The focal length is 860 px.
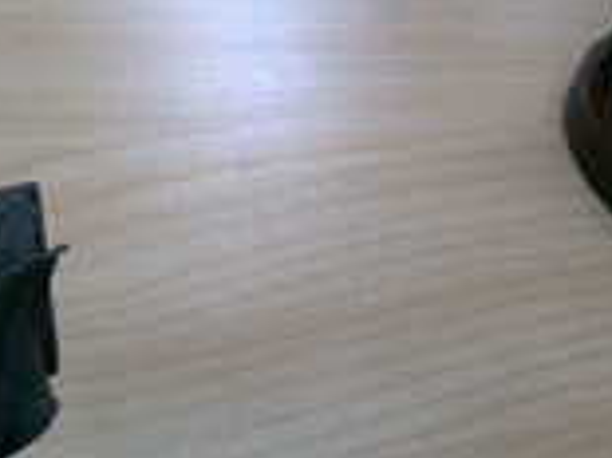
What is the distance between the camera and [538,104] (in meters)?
0.228

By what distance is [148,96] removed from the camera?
203 mm

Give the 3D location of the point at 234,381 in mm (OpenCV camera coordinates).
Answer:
(-12, 26, 150)

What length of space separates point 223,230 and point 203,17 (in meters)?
0.080

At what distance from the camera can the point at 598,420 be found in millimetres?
157

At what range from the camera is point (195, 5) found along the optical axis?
234 mm

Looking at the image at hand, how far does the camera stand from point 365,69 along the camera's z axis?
226 millimetres

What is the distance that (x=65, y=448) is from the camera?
0.136 metres

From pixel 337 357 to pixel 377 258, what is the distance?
28 mm

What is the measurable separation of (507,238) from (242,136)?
6.4cm

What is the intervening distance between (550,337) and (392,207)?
44 mm

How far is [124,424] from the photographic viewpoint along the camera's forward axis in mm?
141

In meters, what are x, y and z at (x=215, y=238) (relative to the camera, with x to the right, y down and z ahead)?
(-0.018, 0.002, 0.173)

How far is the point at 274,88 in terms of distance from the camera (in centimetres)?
21.2

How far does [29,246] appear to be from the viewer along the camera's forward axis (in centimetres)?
9.2

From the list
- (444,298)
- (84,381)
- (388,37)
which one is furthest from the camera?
(388,37)

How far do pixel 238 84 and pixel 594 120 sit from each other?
0.087m

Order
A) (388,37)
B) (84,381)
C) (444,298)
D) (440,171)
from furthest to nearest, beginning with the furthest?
(388,37), (440,171), (444,298), (84,381)

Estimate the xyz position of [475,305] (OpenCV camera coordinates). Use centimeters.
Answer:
(3.4, 1.5, 17.2)

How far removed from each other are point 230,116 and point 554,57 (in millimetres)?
104

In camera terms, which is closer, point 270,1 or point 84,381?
point 84,381

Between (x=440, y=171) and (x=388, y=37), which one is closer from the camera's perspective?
(x=440, y=171)
